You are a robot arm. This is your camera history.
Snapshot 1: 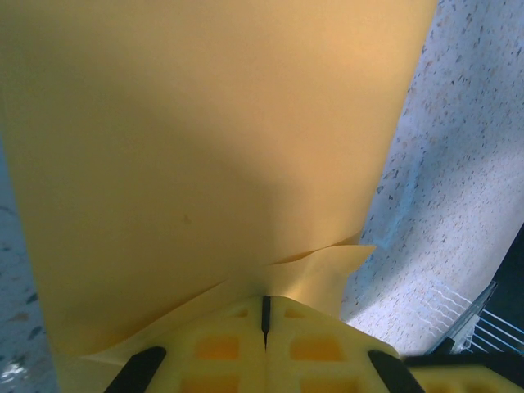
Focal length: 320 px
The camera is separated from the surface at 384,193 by 11.8 cm.
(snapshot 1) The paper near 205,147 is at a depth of 5.7 cm.
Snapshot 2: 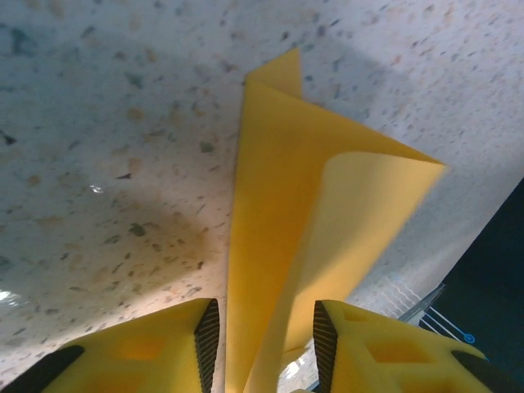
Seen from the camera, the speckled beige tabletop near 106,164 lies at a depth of 6.4 cm.
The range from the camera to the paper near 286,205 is 9.2 cm.
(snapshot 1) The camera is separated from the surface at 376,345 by 6.4 cm.
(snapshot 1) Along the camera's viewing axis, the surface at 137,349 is 6.4 cm out.
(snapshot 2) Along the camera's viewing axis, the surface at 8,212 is 5.8 cm out.
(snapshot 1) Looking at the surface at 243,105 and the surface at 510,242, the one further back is the surface at 510,242.
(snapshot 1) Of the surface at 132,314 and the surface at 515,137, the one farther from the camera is the surface at 515,137.
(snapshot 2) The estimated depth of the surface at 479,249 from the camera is 58.7 cm.
